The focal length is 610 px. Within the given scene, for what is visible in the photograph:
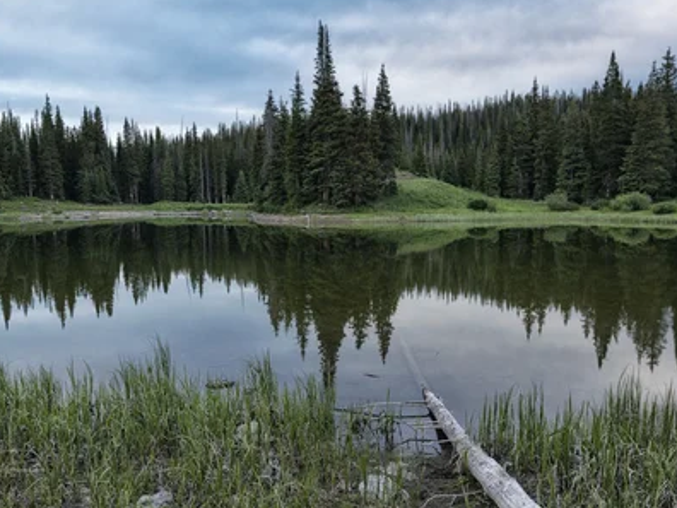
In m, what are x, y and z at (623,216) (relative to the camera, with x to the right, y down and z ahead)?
(29.57, -3.87, 63.71)

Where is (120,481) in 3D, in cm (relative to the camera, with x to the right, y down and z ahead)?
(-213, 223, 590)

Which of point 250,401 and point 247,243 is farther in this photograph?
point 247,243

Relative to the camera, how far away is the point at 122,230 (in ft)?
203

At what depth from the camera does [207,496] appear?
5.88 m

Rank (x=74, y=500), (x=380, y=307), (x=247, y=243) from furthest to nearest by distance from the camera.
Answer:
1. (x=247, y=243)
2. (x=380, y=307)
3. (x=74, y=500)

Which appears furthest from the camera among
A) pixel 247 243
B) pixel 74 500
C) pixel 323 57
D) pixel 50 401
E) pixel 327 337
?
pixel 323 57

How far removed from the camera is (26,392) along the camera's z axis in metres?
8.24

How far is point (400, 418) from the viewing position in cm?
881

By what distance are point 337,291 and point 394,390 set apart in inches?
433

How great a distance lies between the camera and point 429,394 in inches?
374

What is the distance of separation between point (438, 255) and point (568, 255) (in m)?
6.81

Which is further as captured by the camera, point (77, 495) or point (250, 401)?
point (250, 401)

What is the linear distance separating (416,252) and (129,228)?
40377 mm

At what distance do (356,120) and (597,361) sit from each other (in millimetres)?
55013

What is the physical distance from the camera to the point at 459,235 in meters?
48.2

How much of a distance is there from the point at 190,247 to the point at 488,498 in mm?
37671

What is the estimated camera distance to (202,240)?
47990mm

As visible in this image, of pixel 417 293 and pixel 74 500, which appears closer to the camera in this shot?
pixel 74 500

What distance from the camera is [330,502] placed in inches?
238

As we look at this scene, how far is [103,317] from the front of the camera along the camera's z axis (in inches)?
717

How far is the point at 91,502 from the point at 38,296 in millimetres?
17858

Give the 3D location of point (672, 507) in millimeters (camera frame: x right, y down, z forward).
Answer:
(3133, 2373, 5638)
